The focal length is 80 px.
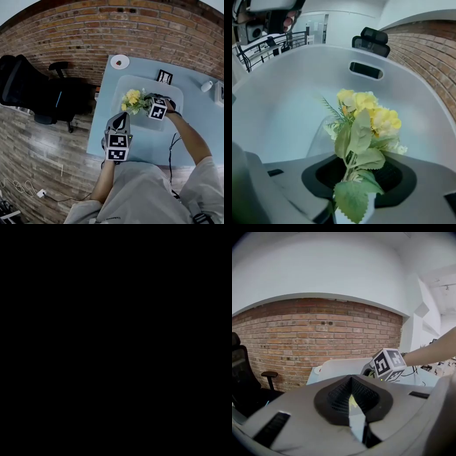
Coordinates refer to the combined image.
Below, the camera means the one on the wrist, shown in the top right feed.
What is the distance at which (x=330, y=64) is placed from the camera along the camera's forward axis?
0.154m

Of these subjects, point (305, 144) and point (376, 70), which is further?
point (376, 70)

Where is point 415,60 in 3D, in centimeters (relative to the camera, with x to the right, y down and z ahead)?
(59.1, -45.7, 38.8)

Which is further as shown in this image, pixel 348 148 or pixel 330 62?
pixel 330 62

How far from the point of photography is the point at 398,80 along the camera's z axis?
0.126 meters

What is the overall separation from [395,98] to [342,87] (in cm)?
13.6

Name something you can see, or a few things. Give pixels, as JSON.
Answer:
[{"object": "basket wall", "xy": [301, 83]}, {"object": "flowers", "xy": [369, 114]}]

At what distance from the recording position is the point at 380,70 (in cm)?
13.3

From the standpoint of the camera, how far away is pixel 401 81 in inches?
4.86

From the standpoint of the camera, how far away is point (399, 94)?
140mm

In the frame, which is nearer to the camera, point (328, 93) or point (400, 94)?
point (400, 94)

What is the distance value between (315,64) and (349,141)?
0.566 ft

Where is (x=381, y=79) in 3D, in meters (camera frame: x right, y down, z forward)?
(0.081, -0.073, 0.146)

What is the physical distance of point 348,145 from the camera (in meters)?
0.085

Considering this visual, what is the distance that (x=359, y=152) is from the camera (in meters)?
0.080

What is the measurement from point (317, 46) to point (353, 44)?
3.193ft

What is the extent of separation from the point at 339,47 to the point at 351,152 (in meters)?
0.182

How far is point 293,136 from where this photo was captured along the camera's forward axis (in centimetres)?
24.8
